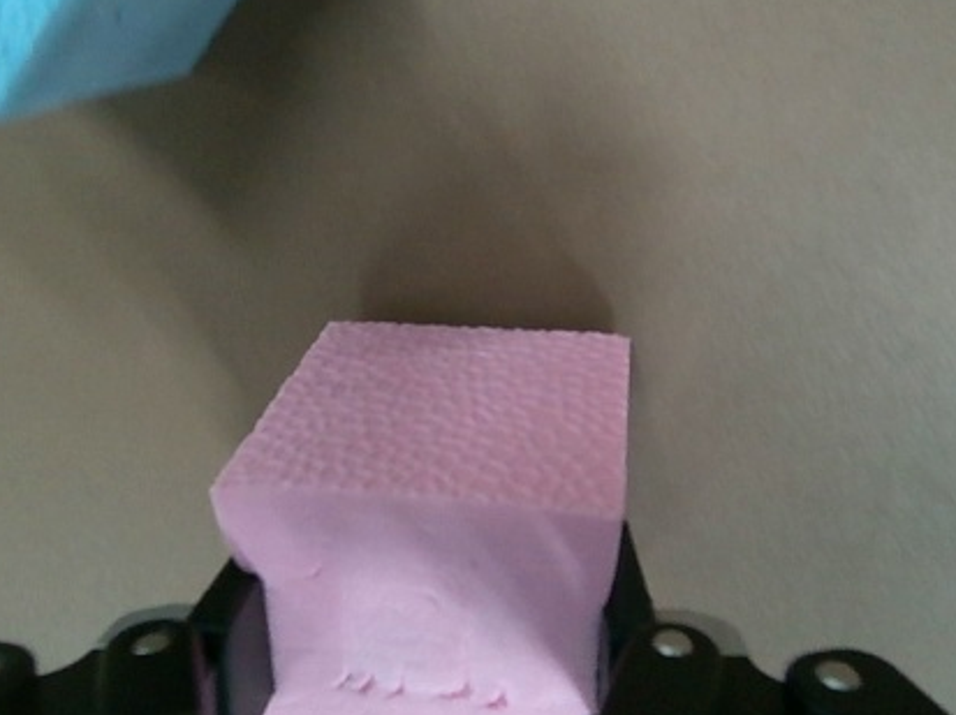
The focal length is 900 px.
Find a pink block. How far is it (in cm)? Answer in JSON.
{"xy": [424, 496], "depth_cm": 12.5}
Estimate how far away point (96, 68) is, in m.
0.134
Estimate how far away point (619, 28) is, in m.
0.162
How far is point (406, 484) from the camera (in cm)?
12.7
